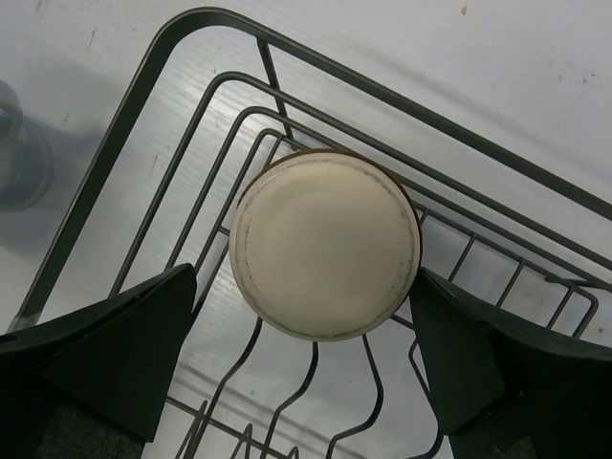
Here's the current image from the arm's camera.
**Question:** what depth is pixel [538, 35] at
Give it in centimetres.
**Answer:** 21.6 centimetres.

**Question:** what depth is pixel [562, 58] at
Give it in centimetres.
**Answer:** Estimated at 21.7 centimetres.

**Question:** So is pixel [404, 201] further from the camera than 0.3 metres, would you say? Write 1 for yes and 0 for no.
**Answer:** 0

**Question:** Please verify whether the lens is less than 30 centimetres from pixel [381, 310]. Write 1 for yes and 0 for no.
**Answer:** 1

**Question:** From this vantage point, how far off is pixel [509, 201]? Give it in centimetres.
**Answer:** I'd say 22.7 centimetres.

